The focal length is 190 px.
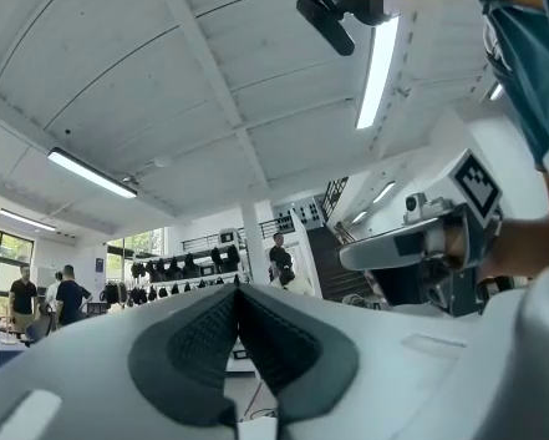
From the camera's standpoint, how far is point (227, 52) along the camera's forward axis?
3.628 feet

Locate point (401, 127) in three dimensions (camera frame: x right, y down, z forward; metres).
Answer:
(2.064, -1.375, 2.563)

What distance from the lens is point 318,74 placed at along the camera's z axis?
151.6 centimetres

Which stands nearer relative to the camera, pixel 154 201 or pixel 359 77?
pixel 359 77

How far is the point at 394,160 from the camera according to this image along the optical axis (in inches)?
128.42

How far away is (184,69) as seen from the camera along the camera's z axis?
1.12m

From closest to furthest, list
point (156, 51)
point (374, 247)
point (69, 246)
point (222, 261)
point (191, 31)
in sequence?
point (374, 247) → point (191, 31) → point (156, 51) → point (222, 261) → point (69, 246)

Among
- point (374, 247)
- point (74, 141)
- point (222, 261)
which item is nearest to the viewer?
point (374, 247)

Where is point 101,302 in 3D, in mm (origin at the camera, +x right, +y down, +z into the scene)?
(-4951, 2665, 3996)

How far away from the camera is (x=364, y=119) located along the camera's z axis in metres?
1.69

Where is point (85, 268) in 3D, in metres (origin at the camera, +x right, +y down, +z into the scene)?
(-5.079, 1.549, 3.587)

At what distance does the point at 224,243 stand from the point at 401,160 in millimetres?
3583

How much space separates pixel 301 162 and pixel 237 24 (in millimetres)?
2263

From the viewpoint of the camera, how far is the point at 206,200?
3393 mm

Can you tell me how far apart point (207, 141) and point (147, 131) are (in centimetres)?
67.9

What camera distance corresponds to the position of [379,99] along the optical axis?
1462mm

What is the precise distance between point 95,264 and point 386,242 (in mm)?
6572

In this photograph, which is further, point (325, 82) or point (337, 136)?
point (337, 136)

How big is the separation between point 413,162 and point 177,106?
189.80 inches

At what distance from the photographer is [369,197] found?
5.33m

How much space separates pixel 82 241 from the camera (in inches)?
135.06

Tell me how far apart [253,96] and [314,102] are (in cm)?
71.3

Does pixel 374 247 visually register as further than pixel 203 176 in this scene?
No
